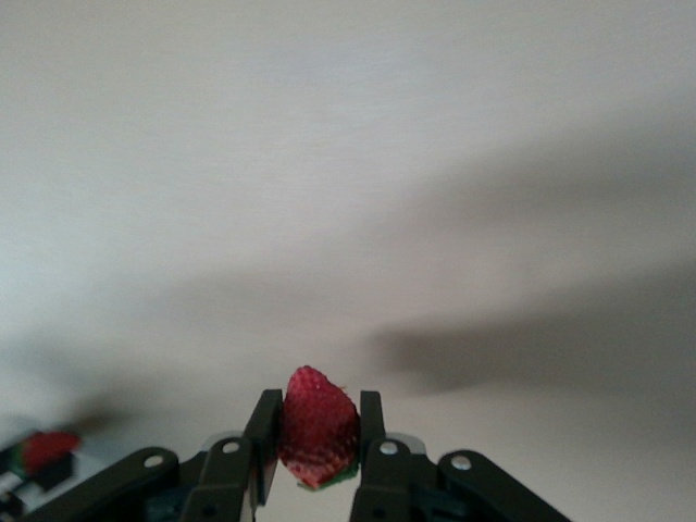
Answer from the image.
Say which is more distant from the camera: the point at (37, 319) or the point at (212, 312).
the point at (37, 319)
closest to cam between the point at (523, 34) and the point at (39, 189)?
the point at (523, 34)
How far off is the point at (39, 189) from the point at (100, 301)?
2.9 inches
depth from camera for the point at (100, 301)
10.1 inches
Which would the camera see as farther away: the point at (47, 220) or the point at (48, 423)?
the point at (48, 423)
